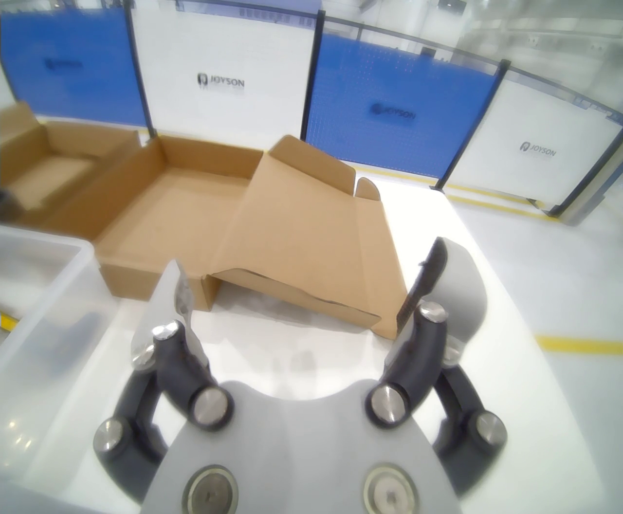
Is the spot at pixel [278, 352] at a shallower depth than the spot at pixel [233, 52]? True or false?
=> True.
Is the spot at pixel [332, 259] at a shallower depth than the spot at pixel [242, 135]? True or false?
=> True.
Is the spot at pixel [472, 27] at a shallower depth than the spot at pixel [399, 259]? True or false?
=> False.
